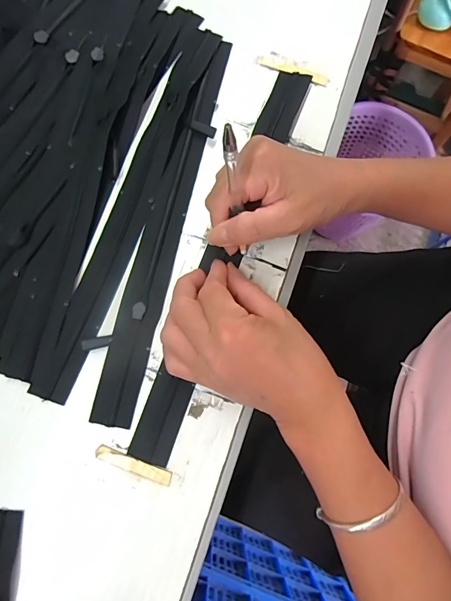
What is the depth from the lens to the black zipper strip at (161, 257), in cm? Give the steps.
Opposite edges: (219, 42), (110, 427)
Actual span across the view ≈ 33.2 cm
Apparent span = √((219 − 110)² + (427 − 42)²) = 400 px
Focal length ≈ 370 px
Depth = focal length × actual span ÷ apparent span = 370 × 33.2 ÷ 400 = 30.7 cm
